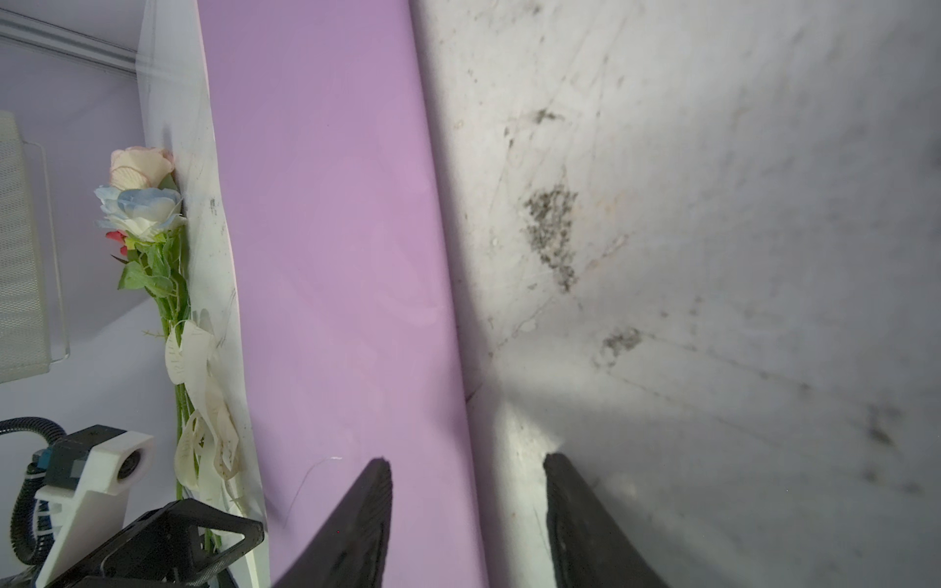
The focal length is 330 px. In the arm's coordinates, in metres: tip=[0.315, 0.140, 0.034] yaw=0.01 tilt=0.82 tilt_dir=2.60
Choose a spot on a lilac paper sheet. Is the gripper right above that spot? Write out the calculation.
Lilac paper sheet: pixel (315, 84)
Going straight down, the gripper lands at: (500, 445)
Offset right in the image ≈ -0.093 m
Offset up in the image ≈ 0.132 m
Image right, in the arm's axes = (cos(yaw), sin(yaw)) = (cos(0.01), sin(0.01)) = (1.000, 0.010)
Image up, in the arm's axes = (-sin(yaw), cos(yaw)) = (-0.010, 1.000)
Move = offset right × image right + offset up × image up = -0.093 × (1.000, 0.010) + 0.132 × (-0.010, 1.000) = (-0.094, 0.131) m
Goal = tip + move = (0.315, 0.140) + (-0.094, 0.131) = (0.221, 0.271) m
Length of the move = √((-0.094)² + 0.131²) = 0.161 m
Lined up (within 0.02 m)? 0.161 ≥ 0.02, so no
